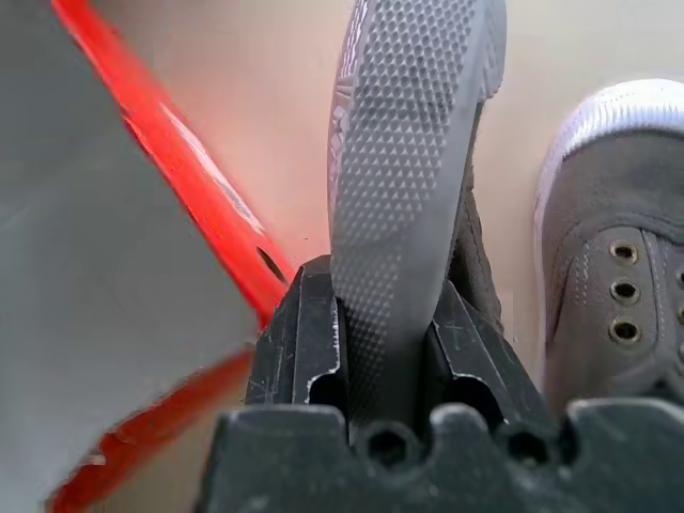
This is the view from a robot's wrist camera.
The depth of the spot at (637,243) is 147 millimeters.
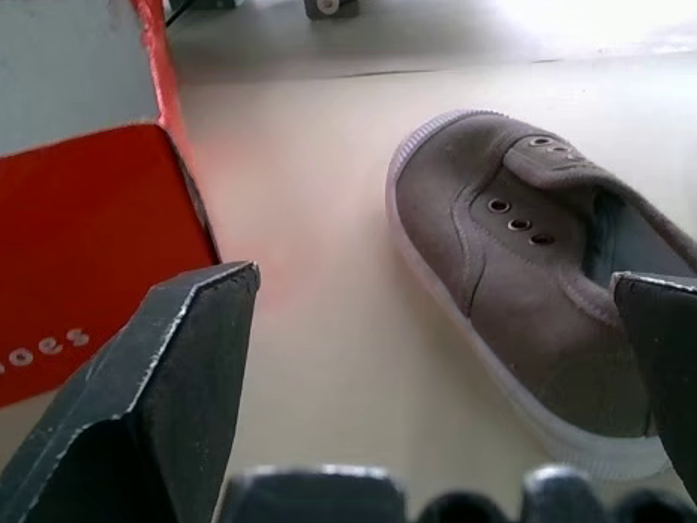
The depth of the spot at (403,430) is 182 millimeters.
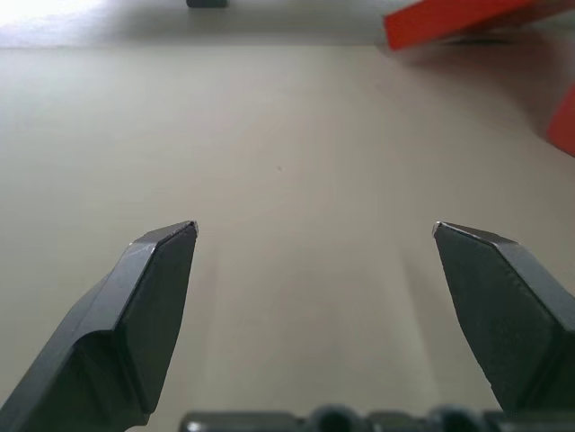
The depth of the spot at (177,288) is 85 millimeters.
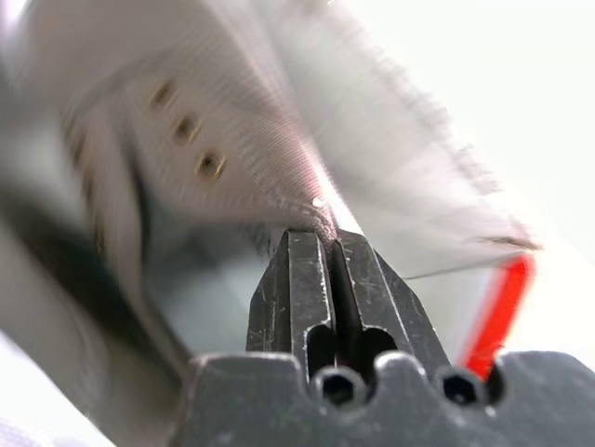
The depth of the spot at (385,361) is 61 millimeters.
